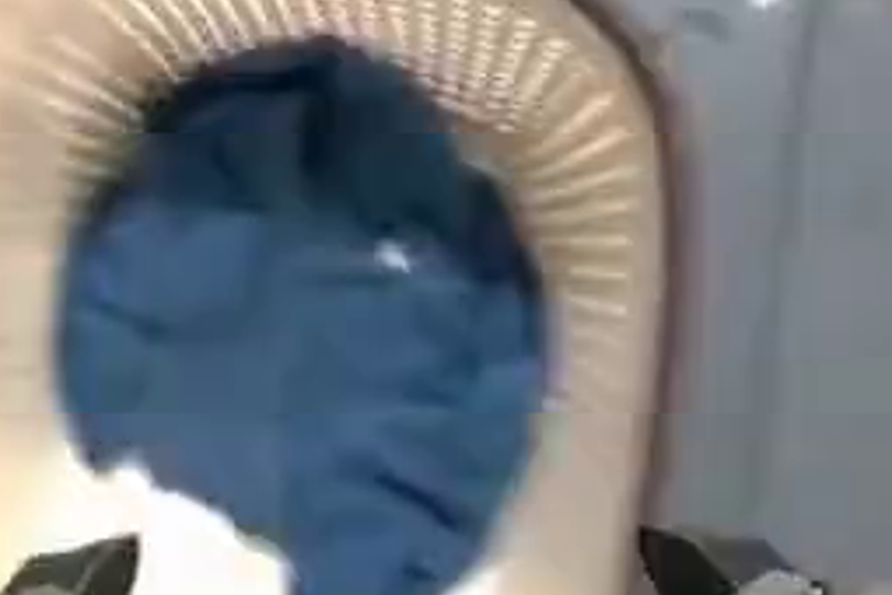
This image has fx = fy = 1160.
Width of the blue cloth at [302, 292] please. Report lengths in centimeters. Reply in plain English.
The blue cloth at [302, 292] measures 19.2 cm across.
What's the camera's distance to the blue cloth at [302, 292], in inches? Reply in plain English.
Relative to the camera, the blue cloth at [302, 292] sits at a depth of 17.5 in.
